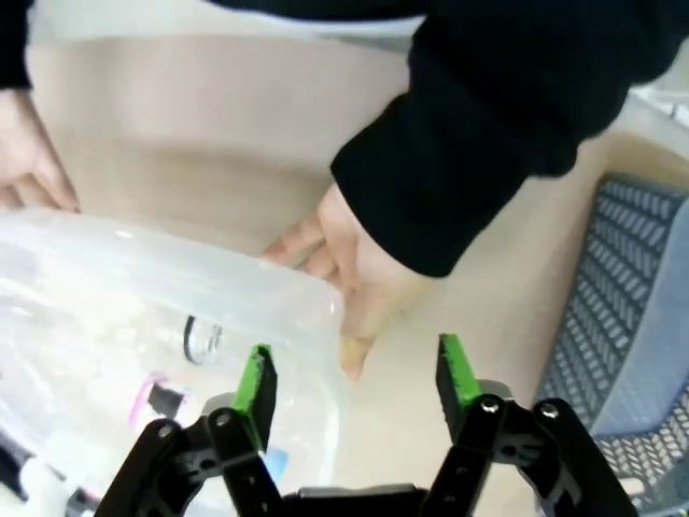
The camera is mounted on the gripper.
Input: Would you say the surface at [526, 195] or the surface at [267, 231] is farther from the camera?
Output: The surface at [267, 231].
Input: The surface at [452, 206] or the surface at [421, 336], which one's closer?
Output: The surface at [452, 206].
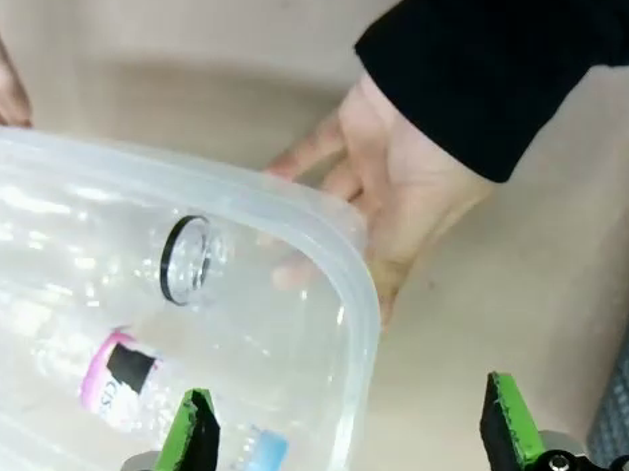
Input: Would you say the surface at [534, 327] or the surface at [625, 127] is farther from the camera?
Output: The surface at [534, 327].
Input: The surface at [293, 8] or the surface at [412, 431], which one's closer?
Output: The surface at [293, 8].
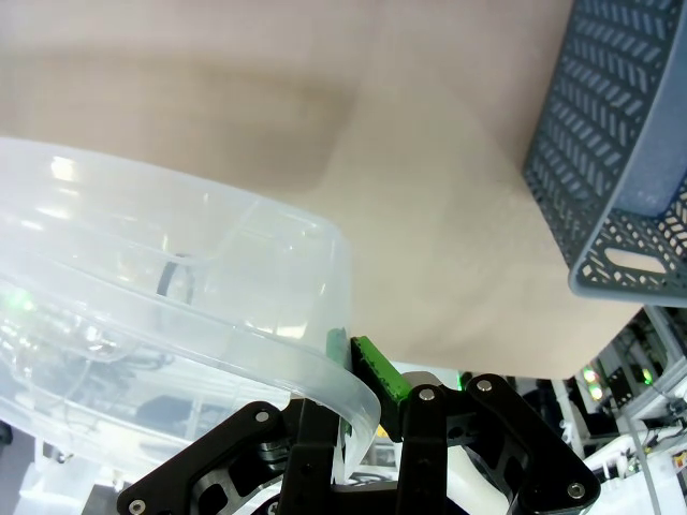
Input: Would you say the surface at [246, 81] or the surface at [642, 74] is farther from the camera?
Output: The surface at [246, 81].
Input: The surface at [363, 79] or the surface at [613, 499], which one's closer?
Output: The surface at [363, 79].
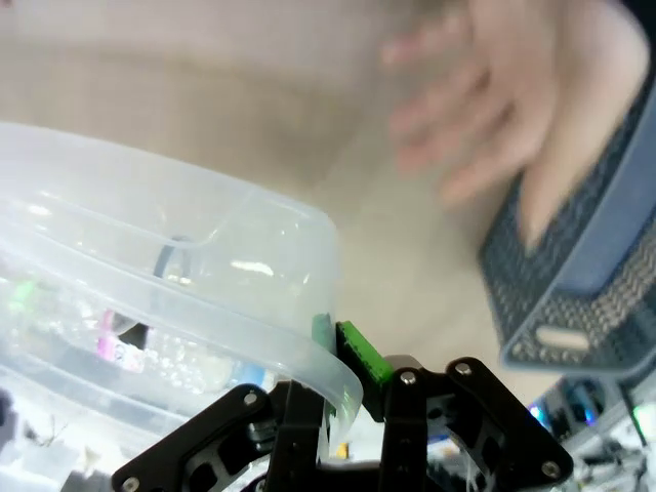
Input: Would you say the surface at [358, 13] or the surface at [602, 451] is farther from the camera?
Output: The surface at [602, 451].
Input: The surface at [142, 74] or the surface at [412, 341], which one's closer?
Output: The surface at [142, 74].
